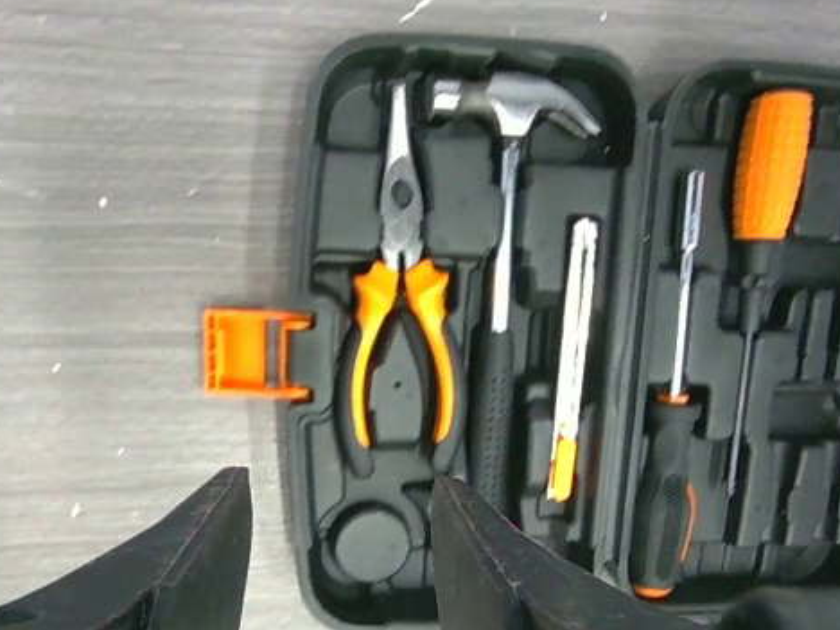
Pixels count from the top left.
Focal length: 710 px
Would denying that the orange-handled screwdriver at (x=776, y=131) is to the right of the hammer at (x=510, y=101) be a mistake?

yes

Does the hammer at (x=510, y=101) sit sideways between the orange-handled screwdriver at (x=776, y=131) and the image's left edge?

yes

